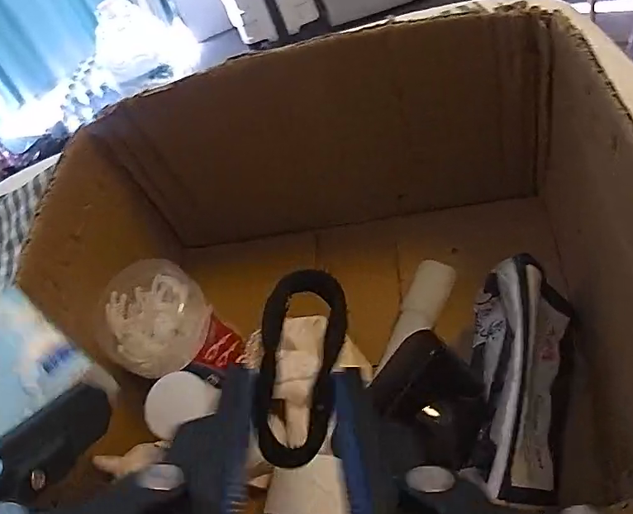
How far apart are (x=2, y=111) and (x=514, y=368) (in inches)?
94.96

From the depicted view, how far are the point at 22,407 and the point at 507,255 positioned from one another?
27.9cm

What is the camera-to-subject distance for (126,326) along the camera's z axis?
268mm

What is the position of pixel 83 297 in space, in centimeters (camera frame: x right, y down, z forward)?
(-12.6, 2.2, 25.7)

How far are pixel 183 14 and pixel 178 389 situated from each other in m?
2.02

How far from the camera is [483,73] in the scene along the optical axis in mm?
243

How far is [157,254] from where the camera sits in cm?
33.9

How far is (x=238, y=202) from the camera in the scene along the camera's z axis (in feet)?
1.10

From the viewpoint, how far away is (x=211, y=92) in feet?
0.85

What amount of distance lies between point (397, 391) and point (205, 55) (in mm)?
1904

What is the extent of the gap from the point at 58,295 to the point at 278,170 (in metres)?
0.15

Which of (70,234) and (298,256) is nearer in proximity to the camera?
(70,234)

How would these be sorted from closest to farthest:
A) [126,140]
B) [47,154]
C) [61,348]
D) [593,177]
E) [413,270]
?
1. [61,348]
2. [593,177]
3. [126,140]
4. [413,270]
5. [47,154]

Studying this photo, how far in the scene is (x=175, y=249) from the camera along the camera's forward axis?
1.198ft

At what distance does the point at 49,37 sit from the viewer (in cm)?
183.5

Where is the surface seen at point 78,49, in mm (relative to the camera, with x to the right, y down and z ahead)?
(-1032, -903, 1924)

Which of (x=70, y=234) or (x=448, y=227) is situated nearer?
(x=70, y=234)

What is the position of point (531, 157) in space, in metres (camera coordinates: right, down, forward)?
(0.132, -0.060, 0.290)

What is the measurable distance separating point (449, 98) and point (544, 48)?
0.197 ft

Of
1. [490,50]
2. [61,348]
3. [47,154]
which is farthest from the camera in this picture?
[47,154]

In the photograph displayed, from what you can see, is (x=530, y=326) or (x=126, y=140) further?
(x=126, y=140)

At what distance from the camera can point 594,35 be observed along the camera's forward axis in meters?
0.43

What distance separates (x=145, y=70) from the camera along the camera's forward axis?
1.50m
